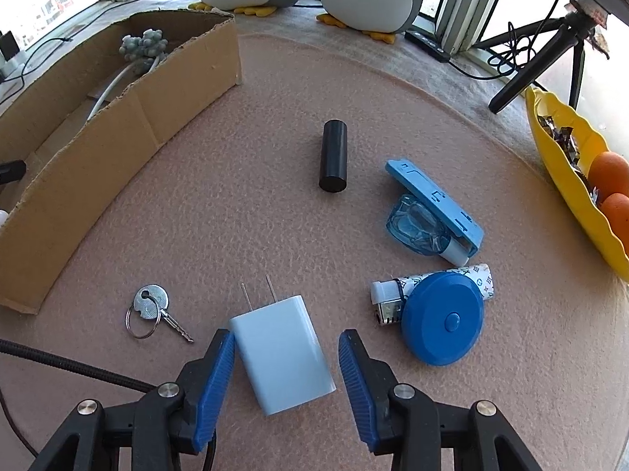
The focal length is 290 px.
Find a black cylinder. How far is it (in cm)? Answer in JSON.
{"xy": [334, 156], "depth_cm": 16.4}
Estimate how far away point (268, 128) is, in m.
0.190
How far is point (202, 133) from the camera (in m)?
0.188
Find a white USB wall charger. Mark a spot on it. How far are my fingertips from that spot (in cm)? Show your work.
Where the fingertips would meet: pixel (288, 342), depth ~ 12.9 cm
White USB wall charger: pixel (278, 343), depth ~ 11.9 cm
Ahead = object depth - fingertip depth = 11.9 - 12.9 = -1.0 cm
Right of the fingertips ~ -0.4 cm
Down from the fingertips ~ -0.3 cm
Straight-line distance = sqrt(ahead**2 + right**2 + down**2) = sqrt((-1.0)**2 + (-0.4)**2 + (-0.3)**2) = 1.1 cm
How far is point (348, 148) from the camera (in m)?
0.185
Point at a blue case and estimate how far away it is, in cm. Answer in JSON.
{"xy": [408, 175], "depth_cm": 15.9}
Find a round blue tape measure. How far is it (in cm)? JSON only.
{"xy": [444, 310], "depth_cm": 12.5}
